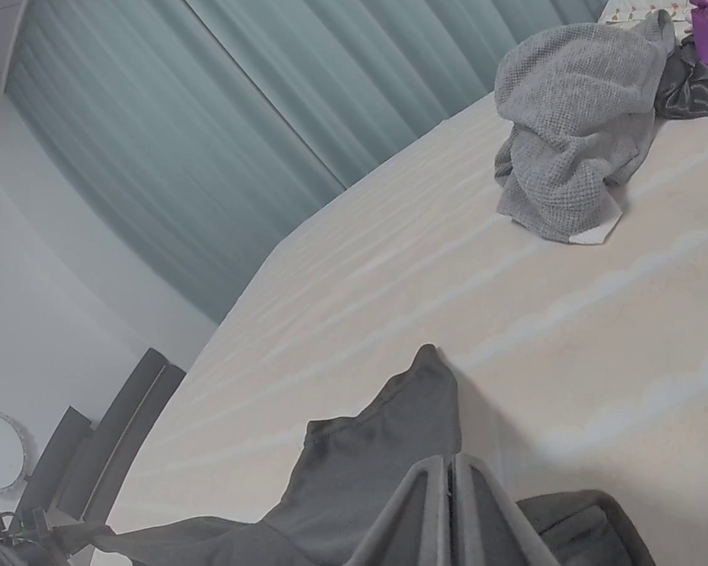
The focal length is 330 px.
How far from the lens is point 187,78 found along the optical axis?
4.749 feet

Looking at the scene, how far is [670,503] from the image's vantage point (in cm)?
6.6

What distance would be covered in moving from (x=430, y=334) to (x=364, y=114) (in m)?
1.342

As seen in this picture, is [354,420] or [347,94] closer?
[354,420]

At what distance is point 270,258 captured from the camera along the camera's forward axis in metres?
1.361

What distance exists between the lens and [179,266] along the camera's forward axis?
230.1 centimetres

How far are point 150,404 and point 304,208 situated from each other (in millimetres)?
1577

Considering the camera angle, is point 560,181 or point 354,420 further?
point 354,420

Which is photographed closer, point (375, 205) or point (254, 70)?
point (375, 205)

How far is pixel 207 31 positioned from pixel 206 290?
1656mm

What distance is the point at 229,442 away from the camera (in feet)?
1.284

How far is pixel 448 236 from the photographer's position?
0.346m

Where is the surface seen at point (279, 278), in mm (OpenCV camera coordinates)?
(-196, -11, 876)

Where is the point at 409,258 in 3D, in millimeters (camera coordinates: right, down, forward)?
(63, -28, 375)

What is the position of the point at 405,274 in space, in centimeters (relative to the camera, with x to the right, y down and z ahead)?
(5.6, -0.9, 35.4)

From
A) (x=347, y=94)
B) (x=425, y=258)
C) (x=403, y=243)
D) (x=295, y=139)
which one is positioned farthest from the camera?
(x=295, y=139)

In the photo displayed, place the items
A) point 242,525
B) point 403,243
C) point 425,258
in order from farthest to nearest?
point 403,243
point 425,258
point 242,525

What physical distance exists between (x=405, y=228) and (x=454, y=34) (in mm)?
1111

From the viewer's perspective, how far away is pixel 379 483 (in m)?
0.173

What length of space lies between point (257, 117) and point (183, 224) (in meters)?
0.923

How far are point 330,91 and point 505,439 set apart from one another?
4.937 feet

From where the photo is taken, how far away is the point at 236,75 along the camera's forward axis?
1.391 m

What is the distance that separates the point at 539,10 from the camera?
89.8 cm
